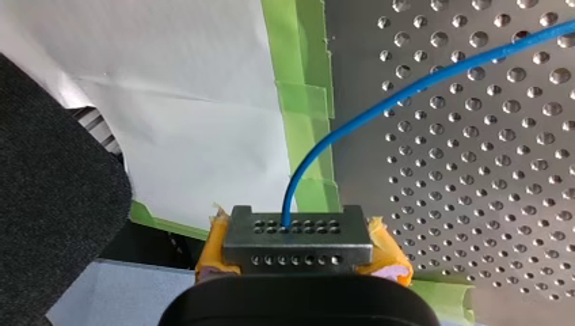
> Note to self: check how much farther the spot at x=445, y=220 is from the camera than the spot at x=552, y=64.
10.5 cm
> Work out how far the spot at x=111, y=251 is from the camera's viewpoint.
80.3 cm
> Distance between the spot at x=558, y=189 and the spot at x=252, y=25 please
22.1 cm
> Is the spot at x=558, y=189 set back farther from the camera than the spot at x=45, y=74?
nope
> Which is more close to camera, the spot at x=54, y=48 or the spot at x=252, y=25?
the spot at x=252, y=25
